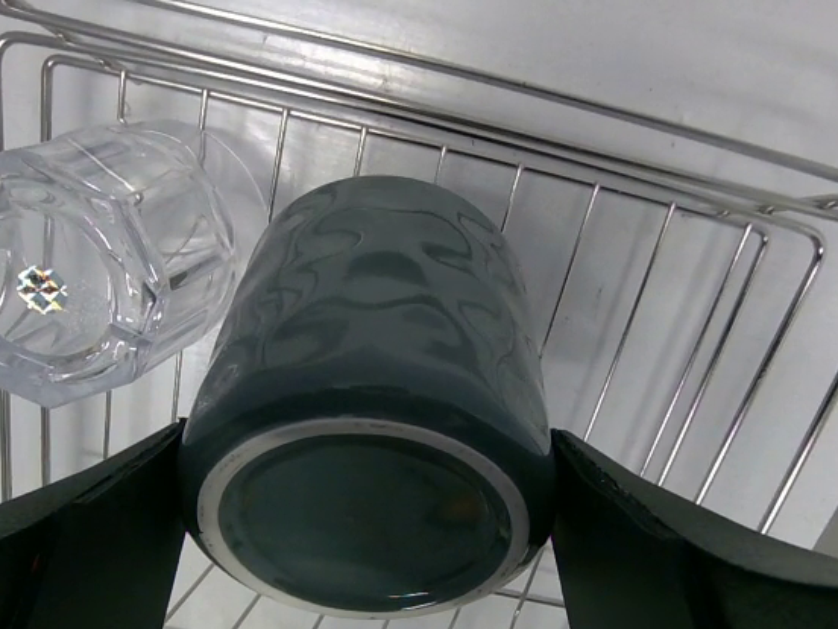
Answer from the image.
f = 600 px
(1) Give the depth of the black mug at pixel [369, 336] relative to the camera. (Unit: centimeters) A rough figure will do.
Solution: 11 cm
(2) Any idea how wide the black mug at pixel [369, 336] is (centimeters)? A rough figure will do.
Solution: 7 cm
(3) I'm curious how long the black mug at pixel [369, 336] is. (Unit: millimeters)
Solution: 111 mm
